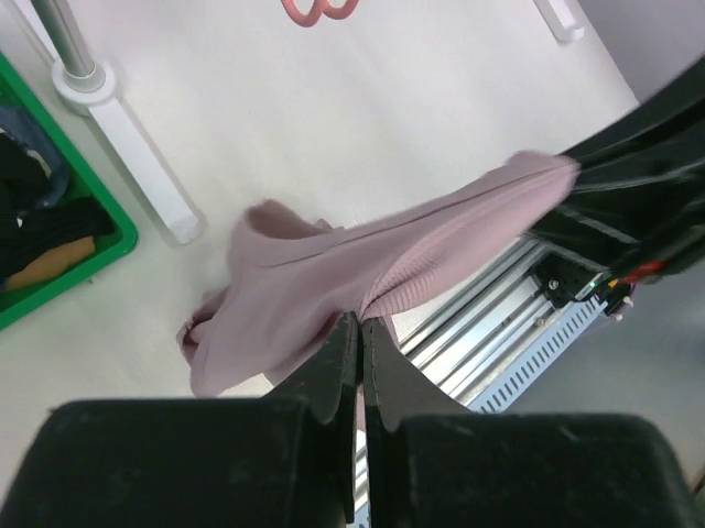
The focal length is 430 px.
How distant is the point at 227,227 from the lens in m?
0.46

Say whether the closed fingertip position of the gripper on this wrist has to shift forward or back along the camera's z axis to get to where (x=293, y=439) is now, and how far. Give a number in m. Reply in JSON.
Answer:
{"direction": "back", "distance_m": 0.113}

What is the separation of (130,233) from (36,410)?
18.7cm

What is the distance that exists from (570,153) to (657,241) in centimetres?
5.9

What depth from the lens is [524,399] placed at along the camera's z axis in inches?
21.69

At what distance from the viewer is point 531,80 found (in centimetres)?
62.8

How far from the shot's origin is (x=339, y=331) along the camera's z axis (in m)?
0.12

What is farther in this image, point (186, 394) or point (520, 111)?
point (520, 111)

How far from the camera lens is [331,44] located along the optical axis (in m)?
0.53

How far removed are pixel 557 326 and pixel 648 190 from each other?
0.42m

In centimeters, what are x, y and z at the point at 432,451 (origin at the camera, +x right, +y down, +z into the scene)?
(0.5, 1.4, 3.1)

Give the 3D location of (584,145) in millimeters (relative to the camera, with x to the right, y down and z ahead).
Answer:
(110, -58, 208)

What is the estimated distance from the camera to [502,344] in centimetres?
55.2

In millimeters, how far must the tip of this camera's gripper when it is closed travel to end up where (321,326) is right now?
21

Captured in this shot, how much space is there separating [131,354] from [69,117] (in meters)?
0.25

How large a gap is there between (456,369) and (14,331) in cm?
46.3

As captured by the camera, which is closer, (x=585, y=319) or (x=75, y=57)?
(x=75, y=57)

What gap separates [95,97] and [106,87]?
0.01 metres

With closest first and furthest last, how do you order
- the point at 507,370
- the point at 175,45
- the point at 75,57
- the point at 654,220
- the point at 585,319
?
the point at 654,220 → the point at 75,57 → the point at 175,45 → the point at 507,370 → the point at 585,319

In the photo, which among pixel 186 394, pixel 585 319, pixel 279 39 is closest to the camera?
pixel 186 394

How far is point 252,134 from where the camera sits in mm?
485

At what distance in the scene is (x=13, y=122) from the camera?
35.0 cm

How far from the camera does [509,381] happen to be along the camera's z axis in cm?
54.7

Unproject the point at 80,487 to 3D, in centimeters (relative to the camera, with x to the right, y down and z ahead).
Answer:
(-2.0, 1.6, 3.0)

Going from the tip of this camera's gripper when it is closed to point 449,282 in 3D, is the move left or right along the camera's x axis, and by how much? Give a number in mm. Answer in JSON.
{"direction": "right", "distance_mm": 33}

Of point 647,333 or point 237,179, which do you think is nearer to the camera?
point 237,179

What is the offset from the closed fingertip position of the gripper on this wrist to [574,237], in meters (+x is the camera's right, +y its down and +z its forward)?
(0.114, -0.034, 0.078)
